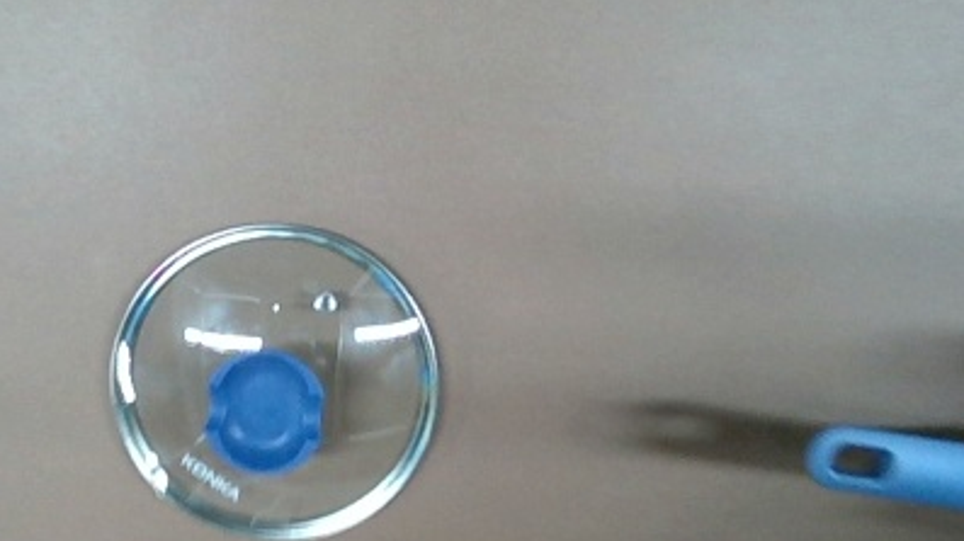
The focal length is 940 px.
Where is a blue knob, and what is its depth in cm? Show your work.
Pixel: (268, 396)
Edge pixels: (262, 471), (269, 350)
Size in pixels = sqrt((269 - 262)^2 + (471 - 350)^2) = 121 px
Actual size: about 5.9 cm
Depth = focal length * actual size / size in pixels = 940 * 5.9 / 121 = 45.8 cm
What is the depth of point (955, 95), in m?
0.470
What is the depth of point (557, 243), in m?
0.487
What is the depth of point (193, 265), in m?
0.490
